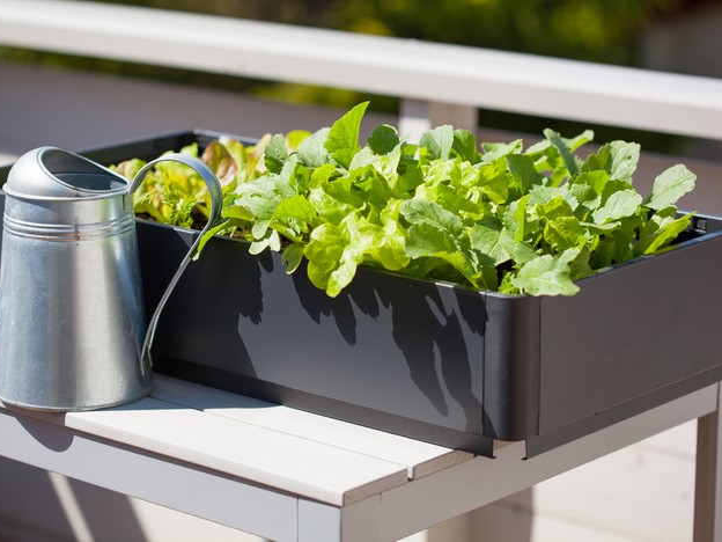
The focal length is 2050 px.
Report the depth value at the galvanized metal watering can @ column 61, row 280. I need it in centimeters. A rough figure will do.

199 cm from the camera.

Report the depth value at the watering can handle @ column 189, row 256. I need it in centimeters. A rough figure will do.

200 cm from the camera.

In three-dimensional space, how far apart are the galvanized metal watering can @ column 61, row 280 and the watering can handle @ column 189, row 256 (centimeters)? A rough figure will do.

Around 13 cm, point to point.

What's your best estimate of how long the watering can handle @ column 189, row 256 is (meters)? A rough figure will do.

Around 0.21 m long.

